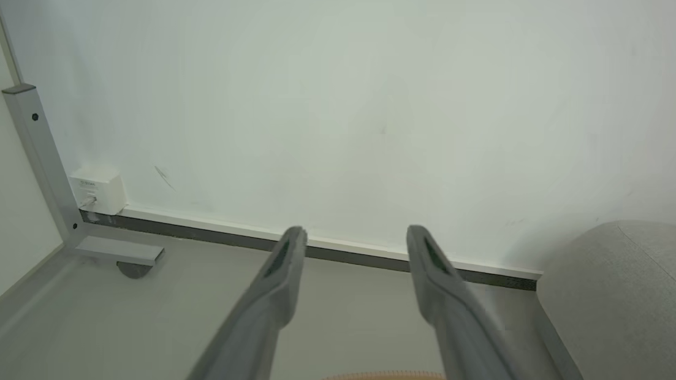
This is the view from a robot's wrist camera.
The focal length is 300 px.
- Compared with the surface at column 482, row 353, is the surface at column 667, row 342 closer to the camera?
- no
- Compared with the surface at column 37, row 75, is the surface at column 16, row 91 closer to the camera?
- yes
- Compared with the surface at column 244, row 218, is the surface at column 273, row 91 closer to the camera?
- yes
- Give me the depth of the surface at column 618, row 113. A rough figure will do.
- 562 mm
- how far away is the surface at column 37, row 75 from the surface at column 16, row 91
A rough figure will do.
- 190 mm
- Tell me how far it is between the surface at column 482, row 353 and the surface at column 618, row 113. A rough figure will do.
- 748 mm
